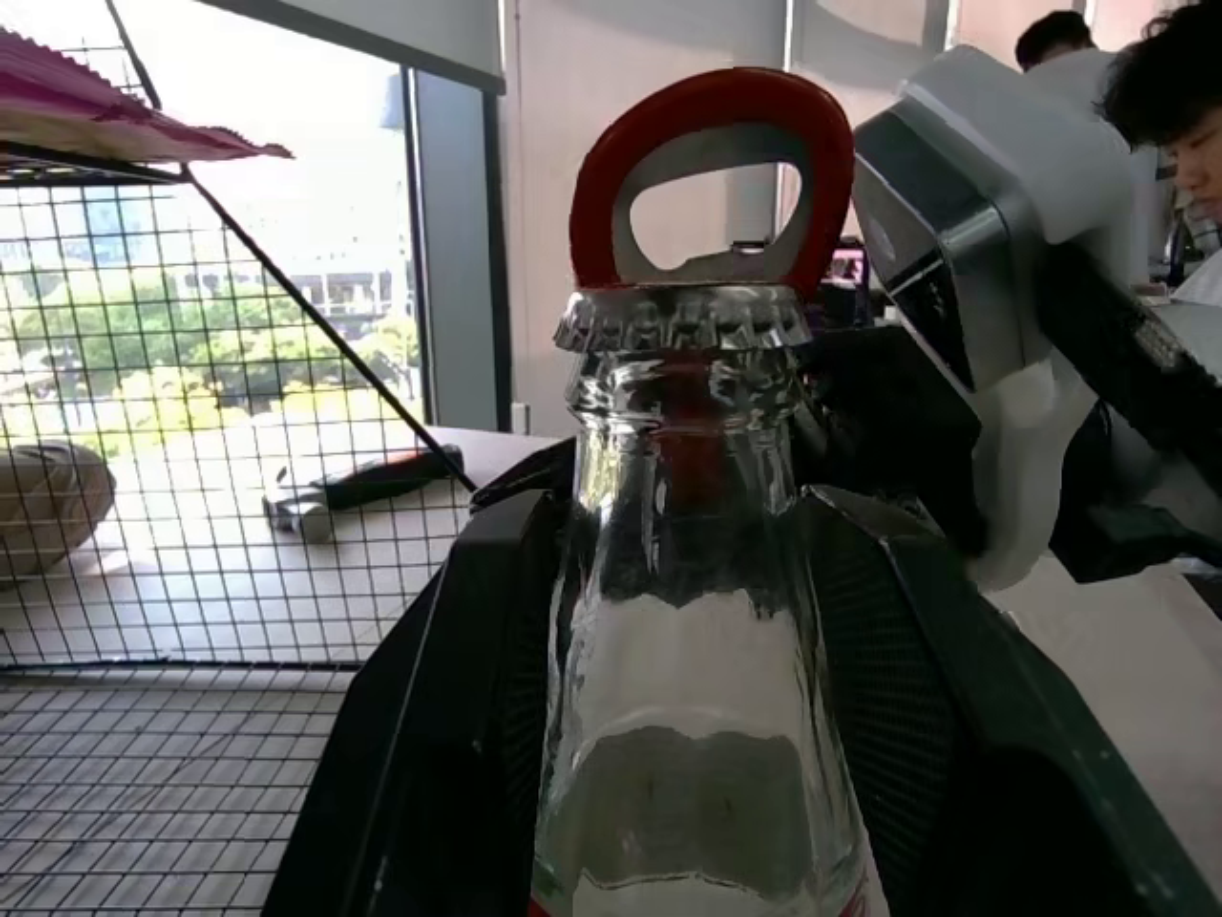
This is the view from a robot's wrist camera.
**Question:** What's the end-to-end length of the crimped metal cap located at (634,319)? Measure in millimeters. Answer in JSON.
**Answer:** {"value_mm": 29}

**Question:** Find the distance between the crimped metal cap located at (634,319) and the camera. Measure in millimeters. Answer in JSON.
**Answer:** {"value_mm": 80}

